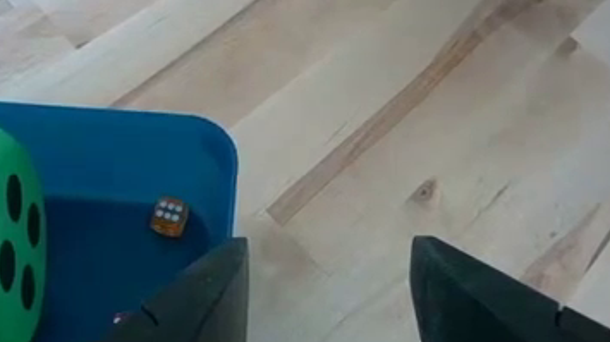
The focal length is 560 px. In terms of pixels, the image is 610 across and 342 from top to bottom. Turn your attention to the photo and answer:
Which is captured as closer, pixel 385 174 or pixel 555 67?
pixel 385 174

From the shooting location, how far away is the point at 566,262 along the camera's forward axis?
28.3cm

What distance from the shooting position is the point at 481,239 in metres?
0.280

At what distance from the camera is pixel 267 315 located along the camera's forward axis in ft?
0.811

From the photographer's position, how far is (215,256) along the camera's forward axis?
0.312ft

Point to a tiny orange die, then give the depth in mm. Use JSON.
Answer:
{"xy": [170, 217], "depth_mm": 245}

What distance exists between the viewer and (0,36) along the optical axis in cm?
28.4

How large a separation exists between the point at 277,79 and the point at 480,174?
119 millimetres

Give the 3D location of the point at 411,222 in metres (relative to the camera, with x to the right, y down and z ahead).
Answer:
(0.052, 0.025, 0.278)

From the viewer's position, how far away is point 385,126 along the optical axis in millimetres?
299

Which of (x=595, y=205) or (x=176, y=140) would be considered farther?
(x=595, y=205)

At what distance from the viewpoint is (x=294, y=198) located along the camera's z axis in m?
0.273

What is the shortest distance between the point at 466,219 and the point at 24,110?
8.17 inches

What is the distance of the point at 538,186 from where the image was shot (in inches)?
11.77

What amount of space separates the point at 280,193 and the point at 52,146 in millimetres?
107

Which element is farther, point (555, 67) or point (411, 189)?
point (555, 67)

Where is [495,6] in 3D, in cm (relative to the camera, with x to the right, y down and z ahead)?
(11.9, -10.4, 35.1)

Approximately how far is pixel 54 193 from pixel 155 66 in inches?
3.38
